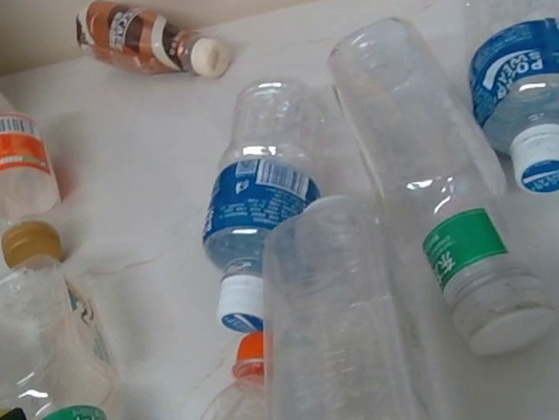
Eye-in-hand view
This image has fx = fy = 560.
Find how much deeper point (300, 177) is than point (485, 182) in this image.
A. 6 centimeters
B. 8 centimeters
A
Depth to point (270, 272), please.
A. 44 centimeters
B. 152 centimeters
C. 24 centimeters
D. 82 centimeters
C
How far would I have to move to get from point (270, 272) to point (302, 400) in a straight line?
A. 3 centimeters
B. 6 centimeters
B
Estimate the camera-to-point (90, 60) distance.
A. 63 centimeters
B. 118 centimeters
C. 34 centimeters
A
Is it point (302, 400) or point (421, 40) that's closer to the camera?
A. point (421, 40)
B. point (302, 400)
B
